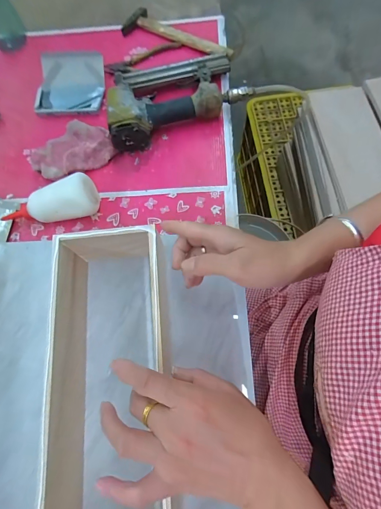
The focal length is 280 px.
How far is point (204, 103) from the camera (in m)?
0.475
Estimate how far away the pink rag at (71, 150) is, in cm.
49.3
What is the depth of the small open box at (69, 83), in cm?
54.2
